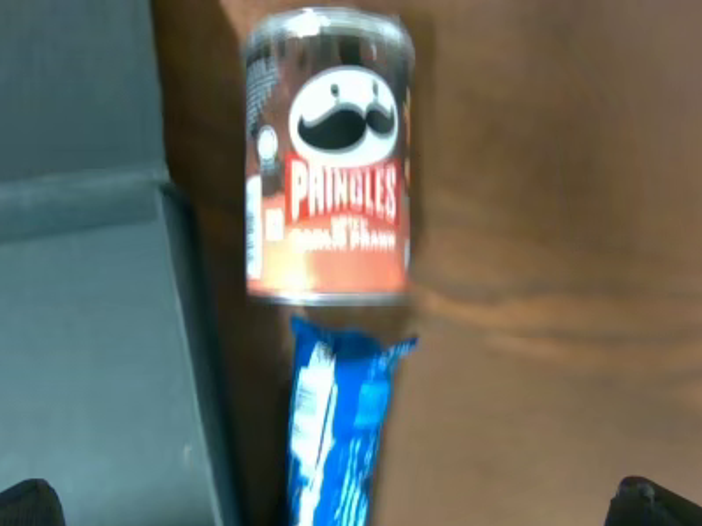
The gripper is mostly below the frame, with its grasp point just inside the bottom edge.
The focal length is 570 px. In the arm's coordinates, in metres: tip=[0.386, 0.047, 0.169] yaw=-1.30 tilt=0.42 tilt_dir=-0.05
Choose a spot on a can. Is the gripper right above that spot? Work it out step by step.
Can: at (328, 55)
Spot straight below the gripper: (275, 374)
Gap right in the picture ~ 0.015 m
Gap up in the picture ~ 0.122 m
Picture right, in the arm's axes = (cos(yaw), sin(yaw)) = (cos(-1.30), sin(-1.30)) = (0.267, -0.964)
Picture up, in the arm's axes = (-sin(yaw), cos(yaw)) = (0.964, 0.267)
Move = gap right * picture right + gap up * picture up = 0.015 * (0.267, -0.964) + 0.122 * (0.964, 0.267) = (0.122, 0.018) m
New position = tip + move = (0.386, 0.047) + (0.122, 0.018) = (0.508, 0.065) m
Distance to move = sqrt(0.122**2 + 0.018**2) = 0.123 m
Lined up (within 0.02 m)? 0.123 >= 0.02, so no
